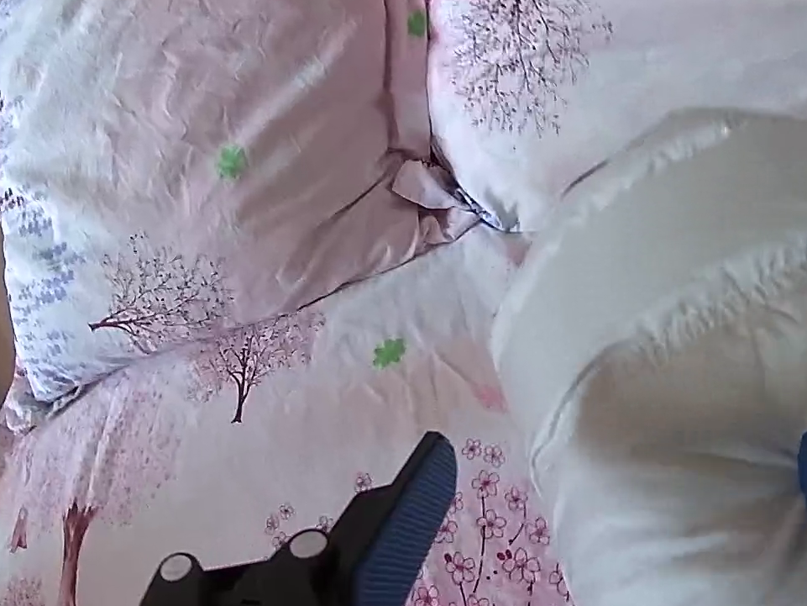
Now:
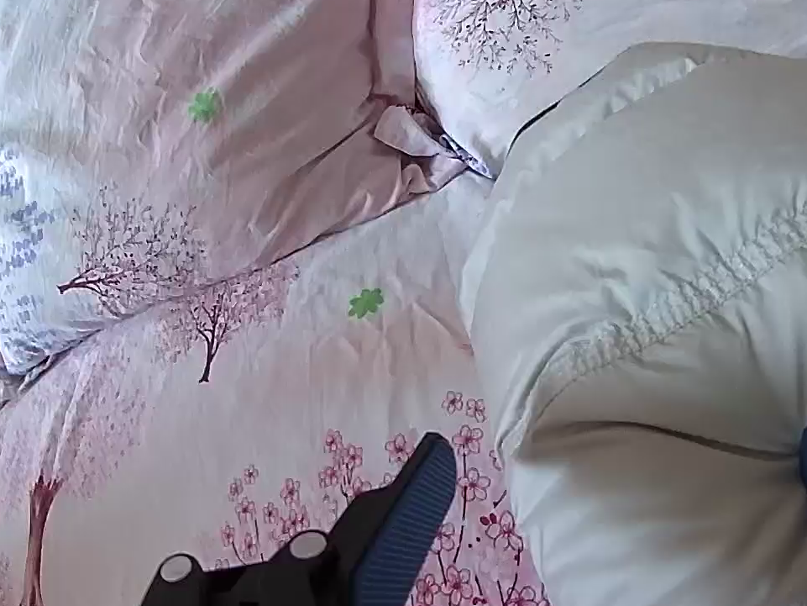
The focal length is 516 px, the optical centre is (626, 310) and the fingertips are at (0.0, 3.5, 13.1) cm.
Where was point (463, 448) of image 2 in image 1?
[481, 491]
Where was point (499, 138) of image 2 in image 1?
[509, 193]
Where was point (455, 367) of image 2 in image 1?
[474, 416]
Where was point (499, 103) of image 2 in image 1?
[510, 161]
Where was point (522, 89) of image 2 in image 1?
[532, 148]
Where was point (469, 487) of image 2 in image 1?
[487, 526]
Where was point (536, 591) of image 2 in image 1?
out of view
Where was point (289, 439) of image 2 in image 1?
[321, 479]
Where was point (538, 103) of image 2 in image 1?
[549, 161]
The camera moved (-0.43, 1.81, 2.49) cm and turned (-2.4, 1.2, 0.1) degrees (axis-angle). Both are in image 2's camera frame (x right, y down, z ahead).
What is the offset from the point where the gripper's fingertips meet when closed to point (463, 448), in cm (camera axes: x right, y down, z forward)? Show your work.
Match in image 1: (481, 491)
Lens distortion: too large to triangulate
Depth by eye: about 20.9 cm
Right of the camera: about -7.0 cm
Down from the camera: about 6.0 cm
From the fingertips = (right, down, depth) - fingertips = (-7.0, 6.0, 20.9) - (0.0, 3.5, 13.1) = (-7.0, 2.5, 7.8) cm
Between the fingers? no
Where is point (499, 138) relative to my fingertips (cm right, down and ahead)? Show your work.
Match in image 1: (509, 193)
Lens distortion: too large to triangulate
Depth by eye: about 33.3 cm
Right of the camera: about -8.7 cm
Down from the camera: about -11.8 cm
From the fingertips = (right, down, depth) - fingertips = (-8.7, -11.8, 33.3) - (0.0, 3.5, 13.1) = (-8.7, -15.3, 20.2) cm
Between the fingers? no
